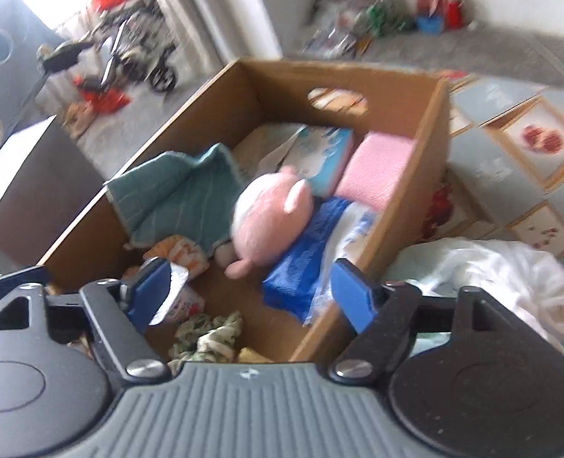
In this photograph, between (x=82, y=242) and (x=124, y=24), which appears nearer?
(x=82, y=242)

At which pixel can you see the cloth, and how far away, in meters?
[209, 334], 0.301 meters

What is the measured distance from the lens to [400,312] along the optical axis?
0.082m

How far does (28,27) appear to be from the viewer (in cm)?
154.3

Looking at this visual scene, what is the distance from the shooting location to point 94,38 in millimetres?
1664

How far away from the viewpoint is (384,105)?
38.4cm

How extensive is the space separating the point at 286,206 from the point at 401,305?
0.244 meters

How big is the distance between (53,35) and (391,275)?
247.7cm

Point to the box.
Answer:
(425, 187)

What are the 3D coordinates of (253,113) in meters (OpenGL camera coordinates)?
(-0.040, 0.168, -0.497)

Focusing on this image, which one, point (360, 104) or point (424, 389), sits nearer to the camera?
point (424, 389)

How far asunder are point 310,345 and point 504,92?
495mm

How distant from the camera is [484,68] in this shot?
1.168 m

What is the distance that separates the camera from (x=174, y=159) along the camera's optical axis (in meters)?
0.372

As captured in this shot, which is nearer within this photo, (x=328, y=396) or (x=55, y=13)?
(x=328, y=396)

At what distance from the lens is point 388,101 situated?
14.83 inches

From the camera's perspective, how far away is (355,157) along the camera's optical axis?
1.336 ft

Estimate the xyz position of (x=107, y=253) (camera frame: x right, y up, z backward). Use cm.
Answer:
(-19.8, -3.3, -37.4)

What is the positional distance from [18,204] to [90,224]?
0.917 m
